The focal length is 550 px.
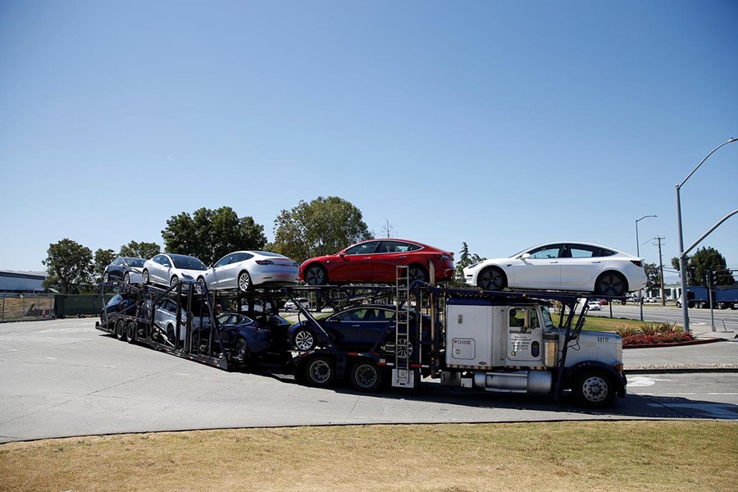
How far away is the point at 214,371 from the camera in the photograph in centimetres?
1562

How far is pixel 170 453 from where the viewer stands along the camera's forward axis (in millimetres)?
7730

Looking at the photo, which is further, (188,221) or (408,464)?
(188,221)

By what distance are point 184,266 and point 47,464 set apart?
38.0 ft

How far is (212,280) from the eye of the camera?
16734 millimetres

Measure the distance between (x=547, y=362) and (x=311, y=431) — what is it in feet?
18.3

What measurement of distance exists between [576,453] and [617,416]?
3323 mm

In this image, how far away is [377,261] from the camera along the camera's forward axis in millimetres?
13898

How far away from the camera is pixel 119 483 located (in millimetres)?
6500

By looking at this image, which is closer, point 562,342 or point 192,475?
point 192,475

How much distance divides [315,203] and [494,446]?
37267 mm

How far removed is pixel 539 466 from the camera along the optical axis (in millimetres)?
7438

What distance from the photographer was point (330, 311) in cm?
1527

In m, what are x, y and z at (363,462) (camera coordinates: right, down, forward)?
(-0.07, 2.97, 7.54)

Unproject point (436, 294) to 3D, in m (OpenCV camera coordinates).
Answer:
(1.54, 1.11, 12.44)

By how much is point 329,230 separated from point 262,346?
29067 mm

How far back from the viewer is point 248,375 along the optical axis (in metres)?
15.1

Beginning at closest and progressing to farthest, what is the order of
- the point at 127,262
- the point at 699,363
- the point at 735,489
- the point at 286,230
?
the point at 735,489 < the point at 699,363 < the point at 127,262 < the point at 286,230

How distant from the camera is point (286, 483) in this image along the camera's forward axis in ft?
21.5

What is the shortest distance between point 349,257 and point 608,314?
38.5 metres

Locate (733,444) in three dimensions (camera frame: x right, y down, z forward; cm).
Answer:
(568, 309, 853)

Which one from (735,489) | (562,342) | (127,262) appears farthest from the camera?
(127,262)

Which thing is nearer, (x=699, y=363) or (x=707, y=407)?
(x=707, y=407)
